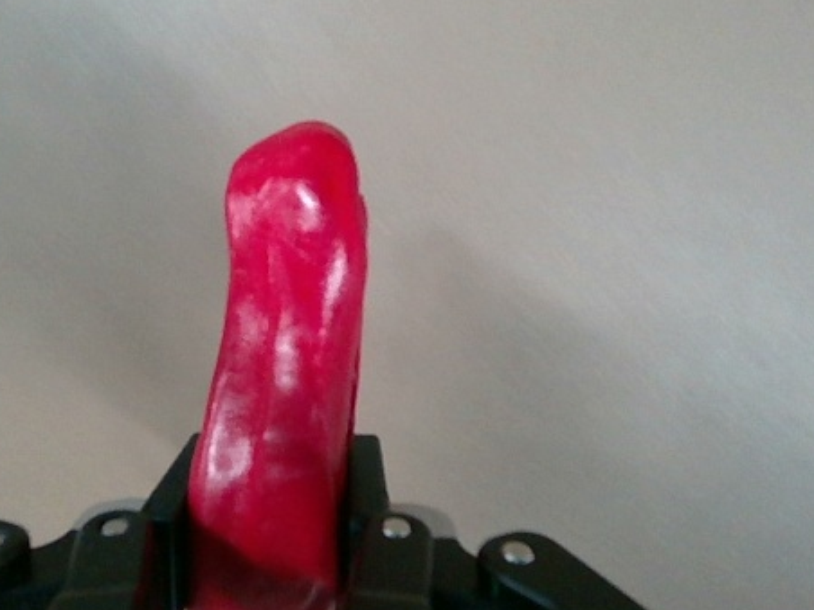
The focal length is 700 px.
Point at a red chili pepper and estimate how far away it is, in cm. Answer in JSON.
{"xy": [283, 321], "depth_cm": 11.6}
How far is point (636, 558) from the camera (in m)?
0.263
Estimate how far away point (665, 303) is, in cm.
25.3
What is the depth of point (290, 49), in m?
0.261
